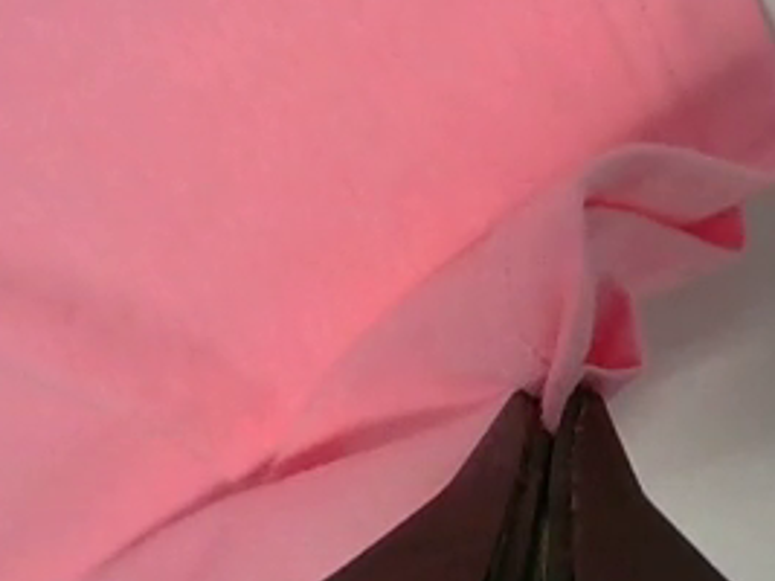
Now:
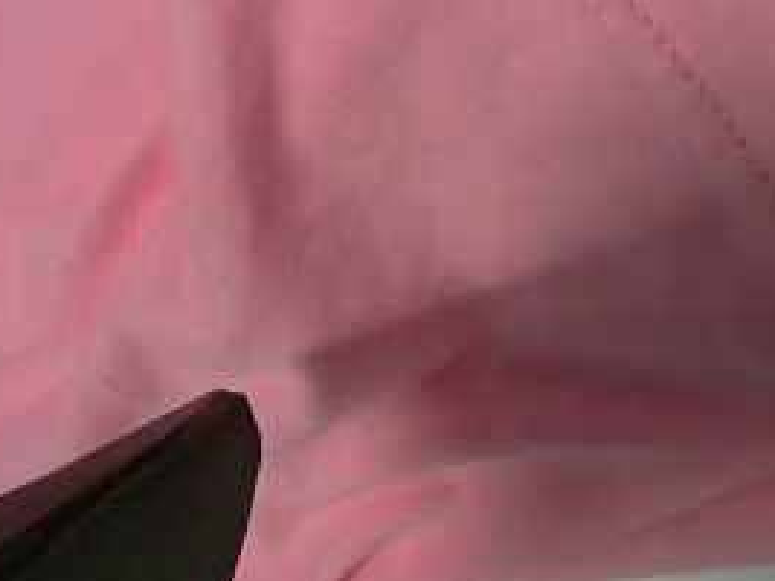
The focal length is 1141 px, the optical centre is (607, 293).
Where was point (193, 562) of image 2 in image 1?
on the gripper
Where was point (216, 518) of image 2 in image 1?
on the gripper
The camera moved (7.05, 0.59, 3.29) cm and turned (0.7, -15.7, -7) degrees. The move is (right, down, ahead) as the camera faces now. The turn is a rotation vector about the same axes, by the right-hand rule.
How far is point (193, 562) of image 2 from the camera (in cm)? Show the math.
Same point in image 1: it moves with the camera, so can't triangulate
Depth: about 12.6 cm
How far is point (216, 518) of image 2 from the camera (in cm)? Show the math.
Same point in image 1: it moves with the camera, so can't triangulate
Depth: about 13.5 cm
